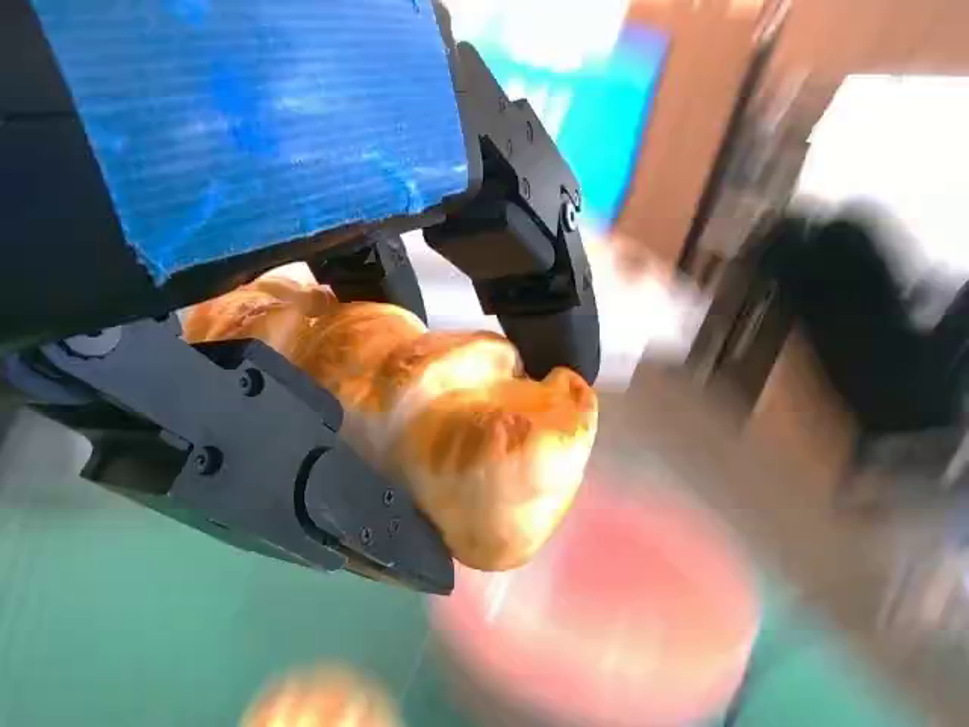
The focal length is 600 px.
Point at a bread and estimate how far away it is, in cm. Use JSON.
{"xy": [327, 697], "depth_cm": 33.8}
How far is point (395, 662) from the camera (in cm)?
37.1
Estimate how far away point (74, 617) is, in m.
0.342
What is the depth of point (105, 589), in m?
0.364
